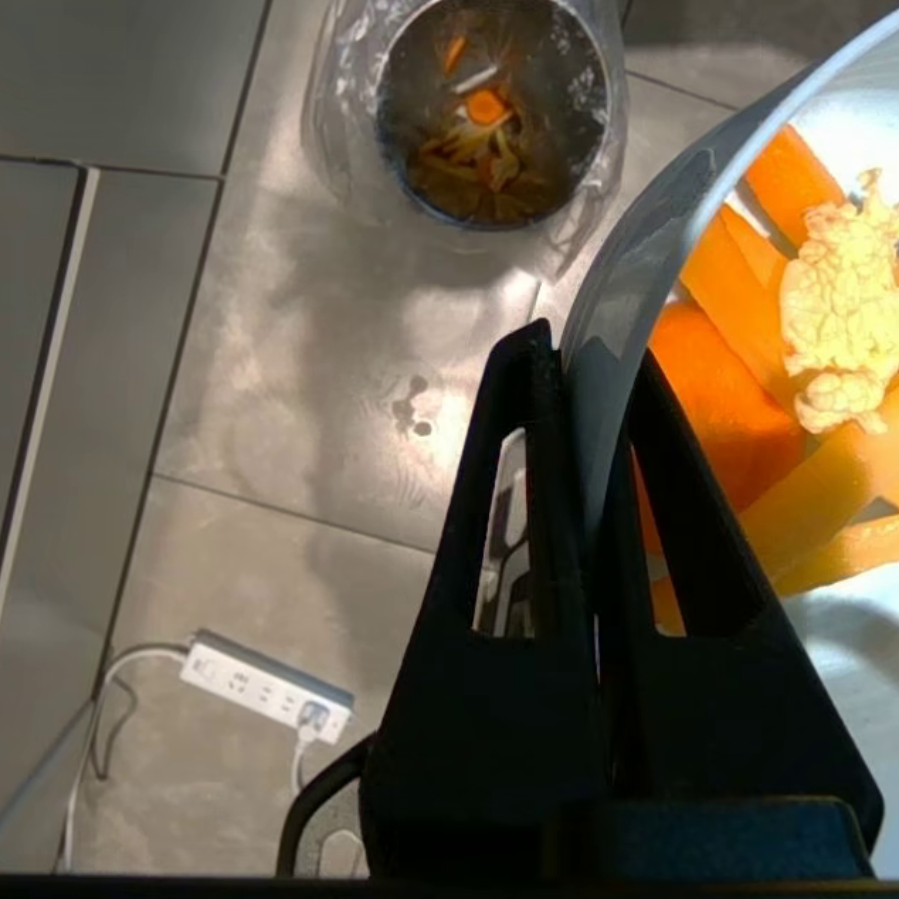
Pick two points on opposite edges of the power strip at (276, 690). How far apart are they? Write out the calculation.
Physical span ≈ 20.8 cm
Edge pixels: (188, 652), (347, 722)
Span in the image = √((347 - 188)² + (722 - 652)²) = 174 px
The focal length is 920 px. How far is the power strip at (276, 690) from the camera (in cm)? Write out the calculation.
Distance = focal length · physical span / span in the image = 920 · 20.8 / 174 = 110.0 cm
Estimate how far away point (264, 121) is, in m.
0.993
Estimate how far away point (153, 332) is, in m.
0.846
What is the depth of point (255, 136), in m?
0.996
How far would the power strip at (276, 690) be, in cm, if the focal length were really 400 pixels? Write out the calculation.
Distance = focal length · physical span / span in the image = 400 · 20.8 / 174 = 47.8 cm
